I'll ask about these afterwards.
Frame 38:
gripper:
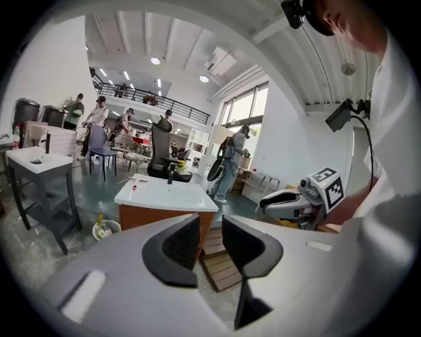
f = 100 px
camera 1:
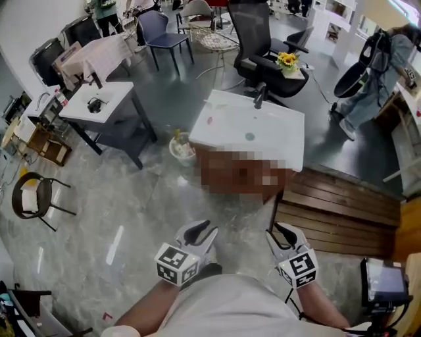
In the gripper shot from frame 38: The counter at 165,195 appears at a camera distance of 2.0 feet.
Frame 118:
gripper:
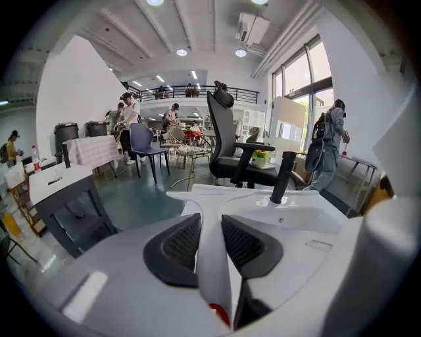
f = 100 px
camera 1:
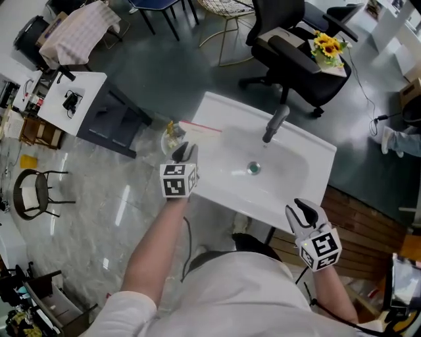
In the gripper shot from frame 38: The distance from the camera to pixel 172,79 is 16.2 feet.
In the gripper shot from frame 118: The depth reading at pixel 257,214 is 0.8 feet.
